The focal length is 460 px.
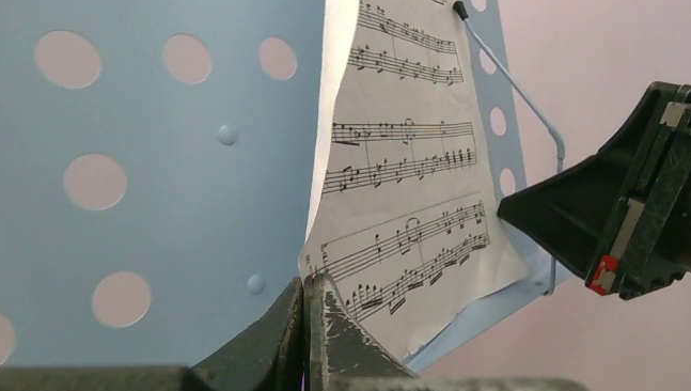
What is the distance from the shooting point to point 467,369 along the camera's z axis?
0.66 metres

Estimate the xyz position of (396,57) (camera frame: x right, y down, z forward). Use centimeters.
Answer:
(2.5, -6.8, 23.0)

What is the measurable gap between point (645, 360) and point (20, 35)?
601mm

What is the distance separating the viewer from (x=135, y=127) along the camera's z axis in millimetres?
165

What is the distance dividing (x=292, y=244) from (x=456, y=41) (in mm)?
159

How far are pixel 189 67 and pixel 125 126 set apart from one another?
1.42 inches

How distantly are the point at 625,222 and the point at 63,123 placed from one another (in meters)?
0.23

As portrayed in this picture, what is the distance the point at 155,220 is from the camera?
0.17m

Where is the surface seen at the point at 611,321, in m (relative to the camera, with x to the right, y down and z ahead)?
(0.297, 0.140, 0.511)

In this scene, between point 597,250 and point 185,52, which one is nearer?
point 185,52

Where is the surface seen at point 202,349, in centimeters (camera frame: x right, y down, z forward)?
(-5.6, 6.1, 17.7)

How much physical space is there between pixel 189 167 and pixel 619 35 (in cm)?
49.3

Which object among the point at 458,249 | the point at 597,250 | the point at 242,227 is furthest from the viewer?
the point at 458,249

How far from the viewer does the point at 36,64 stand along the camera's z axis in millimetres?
146

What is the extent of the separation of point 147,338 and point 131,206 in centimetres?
4.8

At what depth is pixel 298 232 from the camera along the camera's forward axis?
212mm

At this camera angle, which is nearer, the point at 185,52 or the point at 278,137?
the point at 185,52

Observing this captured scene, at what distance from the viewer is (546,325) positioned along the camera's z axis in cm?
56.7

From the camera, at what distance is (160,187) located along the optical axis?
17.0 cm

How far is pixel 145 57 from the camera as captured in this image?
0.557ft

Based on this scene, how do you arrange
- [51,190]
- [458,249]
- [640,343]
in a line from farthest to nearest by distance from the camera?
[640,343], [458,249], [51,190]

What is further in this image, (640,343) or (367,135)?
(640,343)

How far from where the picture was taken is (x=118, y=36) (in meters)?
0.16
